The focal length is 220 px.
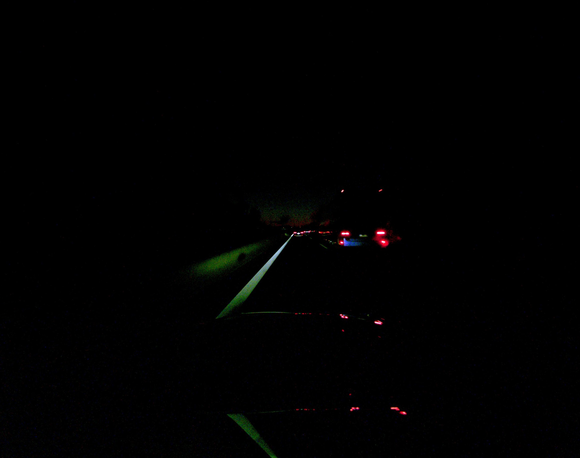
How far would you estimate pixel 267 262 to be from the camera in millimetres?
9823

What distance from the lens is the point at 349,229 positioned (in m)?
11.9

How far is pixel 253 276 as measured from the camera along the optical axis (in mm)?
6931

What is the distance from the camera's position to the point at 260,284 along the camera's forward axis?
5934 millimetres

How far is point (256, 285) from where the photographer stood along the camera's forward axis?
5766 millimetres

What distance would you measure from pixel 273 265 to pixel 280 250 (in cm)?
628

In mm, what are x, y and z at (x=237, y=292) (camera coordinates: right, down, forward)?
(-1341, 1506, 5100)

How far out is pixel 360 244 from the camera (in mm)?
11876

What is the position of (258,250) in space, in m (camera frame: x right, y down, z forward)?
(-2.26, 1.41, 13.64)

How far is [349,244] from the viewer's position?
11922 millimetres

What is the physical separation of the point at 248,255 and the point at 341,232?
576cm

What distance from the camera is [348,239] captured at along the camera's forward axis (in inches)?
467

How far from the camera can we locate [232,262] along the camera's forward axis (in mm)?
8395

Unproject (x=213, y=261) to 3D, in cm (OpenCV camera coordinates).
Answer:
(-250, 103, 673)
